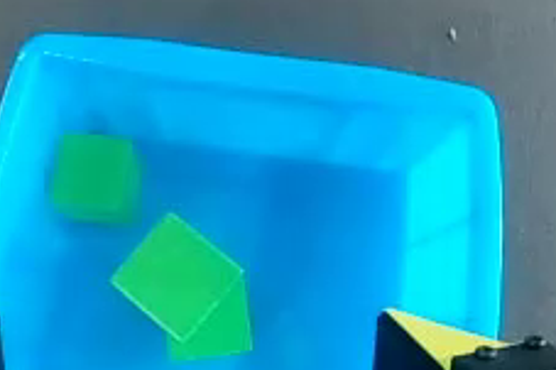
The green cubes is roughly three centimetres across.
